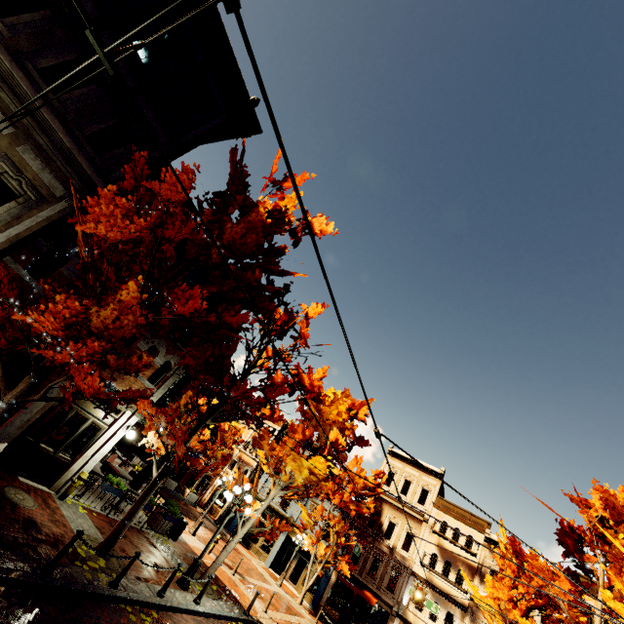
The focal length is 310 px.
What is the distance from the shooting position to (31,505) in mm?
8680

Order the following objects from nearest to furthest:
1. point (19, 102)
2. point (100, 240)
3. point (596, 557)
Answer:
point (100, 240), point (19, 102), point (596, 557)

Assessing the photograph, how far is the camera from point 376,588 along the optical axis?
24.3 metres

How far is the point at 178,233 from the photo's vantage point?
24.0 feet

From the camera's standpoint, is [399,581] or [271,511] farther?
[271,511]

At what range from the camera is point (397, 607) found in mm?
22906

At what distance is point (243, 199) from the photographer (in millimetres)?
7645

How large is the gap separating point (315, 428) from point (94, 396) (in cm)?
969

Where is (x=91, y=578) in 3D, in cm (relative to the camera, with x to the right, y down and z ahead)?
(-528, 637, 745)

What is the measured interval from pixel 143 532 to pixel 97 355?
1179cm

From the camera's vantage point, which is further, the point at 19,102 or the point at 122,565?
the point at 122,565

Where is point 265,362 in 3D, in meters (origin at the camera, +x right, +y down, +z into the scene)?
(-1.85, 2.01, 12.49)

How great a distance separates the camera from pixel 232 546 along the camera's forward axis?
13.0 m

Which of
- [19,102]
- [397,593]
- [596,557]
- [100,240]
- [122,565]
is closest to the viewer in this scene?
[100,240]

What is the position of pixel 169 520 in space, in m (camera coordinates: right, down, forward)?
(-6.39, 9.31, 13.95)

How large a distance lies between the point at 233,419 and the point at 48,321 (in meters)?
7.78

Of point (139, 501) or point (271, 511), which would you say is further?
point (271, 511)

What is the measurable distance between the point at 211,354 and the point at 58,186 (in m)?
7.09

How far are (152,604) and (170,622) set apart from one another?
0.73 metres

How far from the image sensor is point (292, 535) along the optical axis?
2842 cm

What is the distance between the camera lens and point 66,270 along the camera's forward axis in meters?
9.55

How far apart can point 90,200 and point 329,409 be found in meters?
11.5

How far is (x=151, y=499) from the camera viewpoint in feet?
43.2
